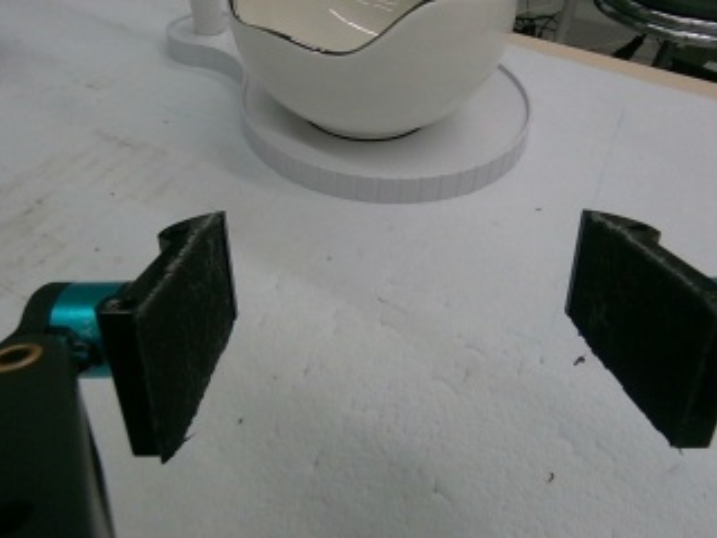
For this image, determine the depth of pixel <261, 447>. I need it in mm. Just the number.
154
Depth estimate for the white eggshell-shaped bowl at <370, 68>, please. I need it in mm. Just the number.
196
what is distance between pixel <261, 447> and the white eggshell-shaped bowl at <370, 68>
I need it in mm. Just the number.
148
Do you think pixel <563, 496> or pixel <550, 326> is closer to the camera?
pixel <563, 496>
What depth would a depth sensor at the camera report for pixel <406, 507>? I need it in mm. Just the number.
142
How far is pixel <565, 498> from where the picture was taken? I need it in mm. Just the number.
145
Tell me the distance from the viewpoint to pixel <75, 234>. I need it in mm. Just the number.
215
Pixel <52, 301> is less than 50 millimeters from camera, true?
no
